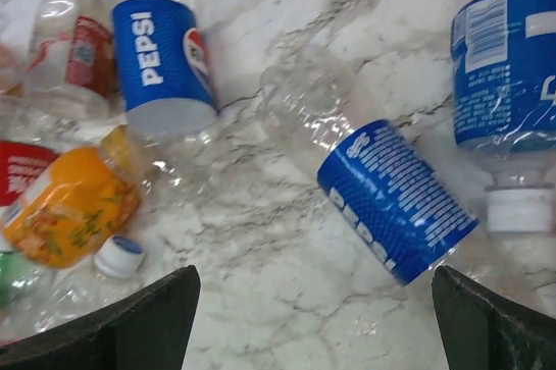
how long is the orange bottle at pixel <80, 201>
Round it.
11 centimeters.
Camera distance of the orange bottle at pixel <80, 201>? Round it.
It's 28 centimeters away.
